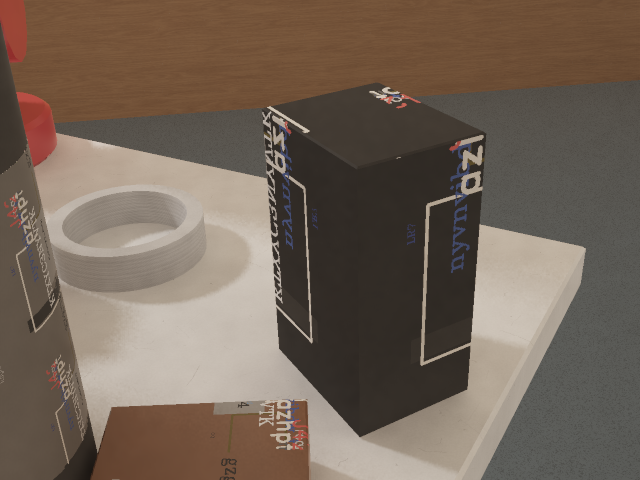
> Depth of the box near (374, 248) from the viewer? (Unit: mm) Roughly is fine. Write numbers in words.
three hundred fourteen millimetres
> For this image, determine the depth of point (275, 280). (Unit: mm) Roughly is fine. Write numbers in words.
three hundred ninety-four millimetres
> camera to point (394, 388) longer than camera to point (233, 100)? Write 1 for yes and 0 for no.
0
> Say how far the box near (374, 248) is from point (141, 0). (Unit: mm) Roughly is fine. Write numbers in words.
two thousand nine hundred sixty-eight millimetres
